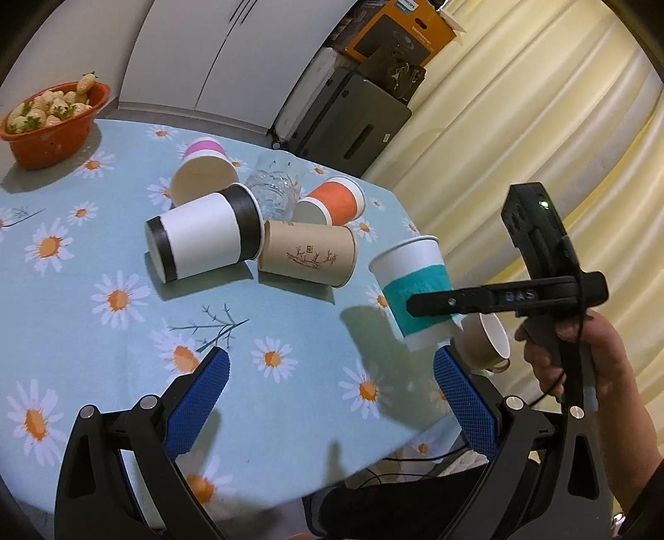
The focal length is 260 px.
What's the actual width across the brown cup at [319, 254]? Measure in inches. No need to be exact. Something like 2 inches.
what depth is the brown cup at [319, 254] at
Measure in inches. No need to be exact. The brown cup at [319, 254] sits about 10 inches away.
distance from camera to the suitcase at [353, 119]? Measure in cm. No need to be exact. It's roughly 101 centimeters from the lens.
